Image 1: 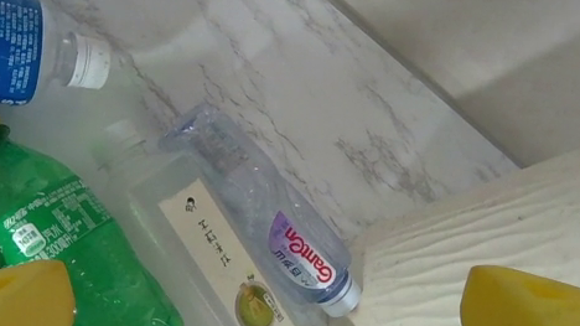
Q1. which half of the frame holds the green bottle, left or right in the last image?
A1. Left.

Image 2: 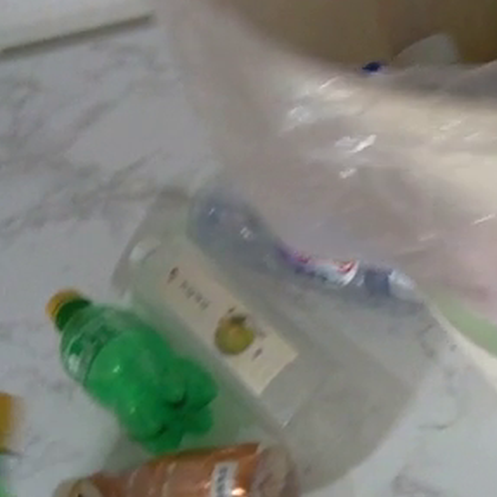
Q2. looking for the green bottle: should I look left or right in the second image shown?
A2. Left.

